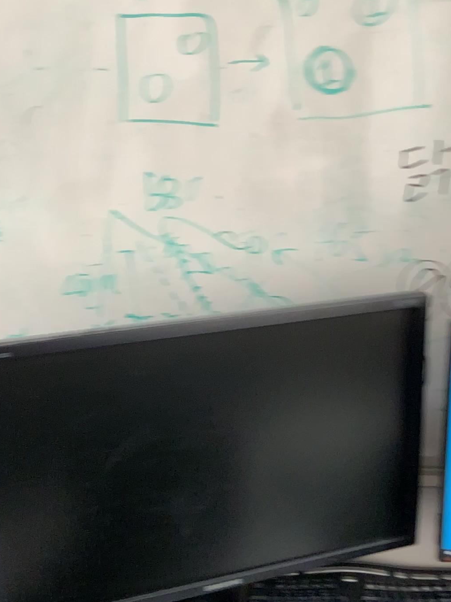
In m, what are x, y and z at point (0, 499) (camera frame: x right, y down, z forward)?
(-0.25, 0.22, 0.80)

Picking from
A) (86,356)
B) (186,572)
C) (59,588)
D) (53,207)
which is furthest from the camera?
(53,207)

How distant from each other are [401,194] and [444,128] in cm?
10

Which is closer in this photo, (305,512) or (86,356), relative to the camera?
(86,356)

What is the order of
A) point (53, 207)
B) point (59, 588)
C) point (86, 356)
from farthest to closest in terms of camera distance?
point (53, 207), point (59, 588), point (86, 356)

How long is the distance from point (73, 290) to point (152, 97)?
29 cm

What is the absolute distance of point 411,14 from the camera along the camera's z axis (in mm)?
869

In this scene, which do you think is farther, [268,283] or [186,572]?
[268,283]

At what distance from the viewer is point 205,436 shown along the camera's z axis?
0.85 meters

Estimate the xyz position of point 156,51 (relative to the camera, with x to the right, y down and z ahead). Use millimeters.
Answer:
(-88, -317, 898)

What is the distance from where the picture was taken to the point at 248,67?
895 mm

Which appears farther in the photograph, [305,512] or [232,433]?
[305,512]

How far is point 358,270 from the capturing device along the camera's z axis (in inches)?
38.3

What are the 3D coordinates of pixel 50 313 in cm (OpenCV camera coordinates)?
(-25, 2, 101)

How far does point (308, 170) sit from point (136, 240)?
0.25 m

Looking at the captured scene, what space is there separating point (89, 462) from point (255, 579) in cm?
31

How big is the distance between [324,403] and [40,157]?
49 cm

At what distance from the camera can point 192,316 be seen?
0.81m

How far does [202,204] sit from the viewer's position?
96cm

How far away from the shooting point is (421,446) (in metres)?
1.06

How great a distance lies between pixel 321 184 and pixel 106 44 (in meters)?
0.33

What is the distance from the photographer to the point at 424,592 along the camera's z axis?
1.04 m

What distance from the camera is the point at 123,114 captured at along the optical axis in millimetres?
924
